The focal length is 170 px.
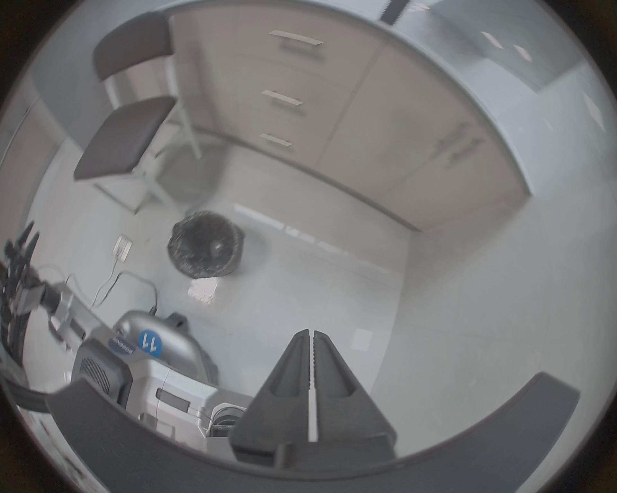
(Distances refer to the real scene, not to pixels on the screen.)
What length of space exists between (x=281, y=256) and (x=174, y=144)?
1002 mm

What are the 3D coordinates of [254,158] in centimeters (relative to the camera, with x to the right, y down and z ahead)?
(-32.0, -51.9, 88.9)

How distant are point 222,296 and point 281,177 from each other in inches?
27.49

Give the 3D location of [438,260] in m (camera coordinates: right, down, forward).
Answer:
(0.719, 0.080, 0.771)

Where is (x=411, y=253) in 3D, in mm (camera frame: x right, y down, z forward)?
(696, 49, 1016)

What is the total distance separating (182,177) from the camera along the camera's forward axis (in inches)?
29.80

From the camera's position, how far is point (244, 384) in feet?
2.073

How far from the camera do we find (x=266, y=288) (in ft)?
2.518

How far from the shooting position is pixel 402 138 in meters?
0.485

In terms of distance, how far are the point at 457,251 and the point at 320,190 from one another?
82.5 centimetres

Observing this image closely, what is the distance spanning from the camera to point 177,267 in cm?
47.6

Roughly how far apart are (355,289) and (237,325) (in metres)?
0.635

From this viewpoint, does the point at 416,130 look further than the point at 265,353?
No

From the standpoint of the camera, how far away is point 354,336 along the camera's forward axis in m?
0.832

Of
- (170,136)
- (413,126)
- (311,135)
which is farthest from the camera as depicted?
(170,136)

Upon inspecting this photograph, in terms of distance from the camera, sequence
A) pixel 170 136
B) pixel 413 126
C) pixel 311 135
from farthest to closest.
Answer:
1. pixel 170 136
2. pixel 311 135
3. pixel 413 126

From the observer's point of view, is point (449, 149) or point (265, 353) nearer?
point (449, 149)

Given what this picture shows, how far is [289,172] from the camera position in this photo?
0.929m

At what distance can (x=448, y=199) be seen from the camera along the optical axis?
626 mm

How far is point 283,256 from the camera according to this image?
822 mm

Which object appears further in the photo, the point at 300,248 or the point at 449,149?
the point at 300,248

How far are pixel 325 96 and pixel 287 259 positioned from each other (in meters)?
0.709

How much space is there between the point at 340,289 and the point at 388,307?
0.352 m
